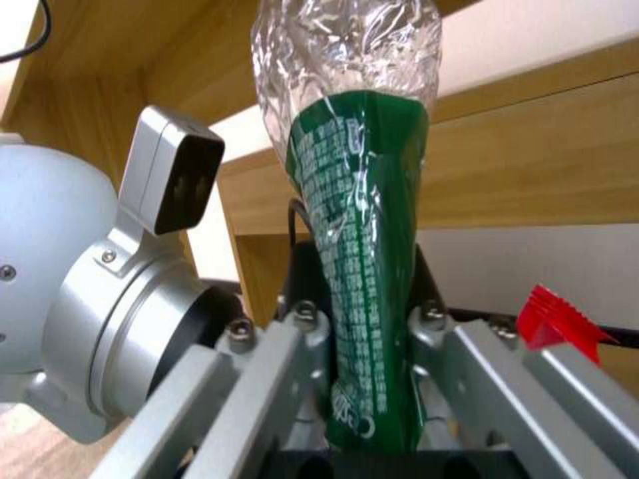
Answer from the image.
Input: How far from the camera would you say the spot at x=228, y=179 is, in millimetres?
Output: Roughly 495 millimetres.
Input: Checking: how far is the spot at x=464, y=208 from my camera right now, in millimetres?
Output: Around 299 millimetres.
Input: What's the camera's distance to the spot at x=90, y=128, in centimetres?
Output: 97.8 centimetres.
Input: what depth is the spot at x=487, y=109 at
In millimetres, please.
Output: 267 millimetres from the camera.
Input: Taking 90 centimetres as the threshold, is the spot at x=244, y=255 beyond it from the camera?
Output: no
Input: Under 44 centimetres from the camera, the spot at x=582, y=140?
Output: yes
